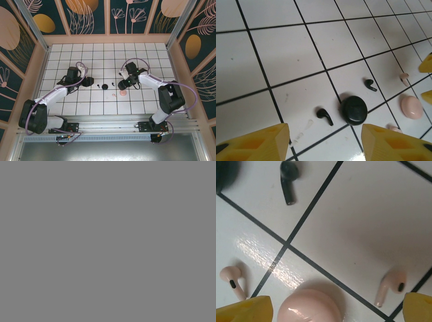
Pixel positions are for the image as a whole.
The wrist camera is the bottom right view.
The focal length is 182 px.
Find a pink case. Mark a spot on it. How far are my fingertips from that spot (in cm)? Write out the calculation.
Where the fingertips would meet: at (336, 303), depth ~ 9.3 cm
Pink case: at (308, 315), depth ~ 13.2 cm
Ahead = object depth - fingertip depth = 13.2 - 9.3 = 3.9 cm
Right of the fingertips ~ -2.0 cm
Down from the fingertips ~ 2.3 cm
Distance = sqrt(ahead**2 + right**2 + down**2) = sqrt(3.9**2 + (-2.0)**2 + 2.3**2) = 4.9 cm
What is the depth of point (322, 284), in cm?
14.5
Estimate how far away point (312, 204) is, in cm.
14.0
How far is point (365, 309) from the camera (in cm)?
14.1
